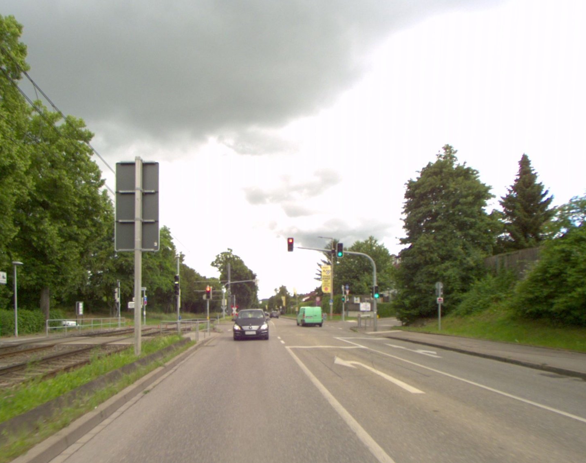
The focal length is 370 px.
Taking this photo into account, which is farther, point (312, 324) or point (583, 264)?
point (312, 324)

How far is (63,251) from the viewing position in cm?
2295

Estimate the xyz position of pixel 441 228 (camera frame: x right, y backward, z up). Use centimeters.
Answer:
(951, -2640, -6)

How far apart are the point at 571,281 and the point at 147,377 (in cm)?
1443

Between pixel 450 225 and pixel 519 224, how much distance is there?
9.22 meters

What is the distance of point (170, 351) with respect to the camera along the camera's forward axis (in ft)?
37.2

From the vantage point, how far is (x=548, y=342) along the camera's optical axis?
1385cm

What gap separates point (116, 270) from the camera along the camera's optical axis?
142ft

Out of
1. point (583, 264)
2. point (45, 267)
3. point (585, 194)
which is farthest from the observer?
point (45, 267)

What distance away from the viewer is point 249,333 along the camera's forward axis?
18028 mm

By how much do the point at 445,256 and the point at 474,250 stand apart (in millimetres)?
2048

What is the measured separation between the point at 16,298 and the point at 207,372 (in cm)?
2058

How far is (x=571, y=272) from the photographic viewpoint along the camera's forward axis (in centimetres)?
1375

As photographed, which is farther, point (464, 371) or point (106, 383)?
point (464, 371)

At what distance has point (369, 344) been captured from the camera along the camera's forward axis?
16.7 metres

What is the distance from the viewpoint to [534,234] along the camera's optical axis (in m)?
31.0

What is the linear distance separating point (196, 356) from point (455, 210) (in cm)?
2100

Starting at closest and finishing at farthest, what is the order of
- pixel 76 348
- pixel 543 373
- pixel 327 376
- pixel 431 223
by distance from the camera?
pixel 327 376
pixel 543 373
pixel 76 348
pixel 431 223

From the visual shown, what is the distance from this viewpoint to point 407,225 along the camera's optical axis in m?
30.0

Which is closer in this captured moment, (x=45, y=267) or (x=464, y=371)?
(x=464, y=371)

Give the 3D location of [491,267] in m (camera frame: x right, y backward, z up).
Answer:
(11.63, -23.80, -2.38)

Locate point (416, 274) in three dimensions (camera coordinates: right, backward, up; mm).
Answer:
(8520, -27447, -3238)

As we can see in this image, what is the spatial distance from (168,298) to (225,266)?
46.3ft
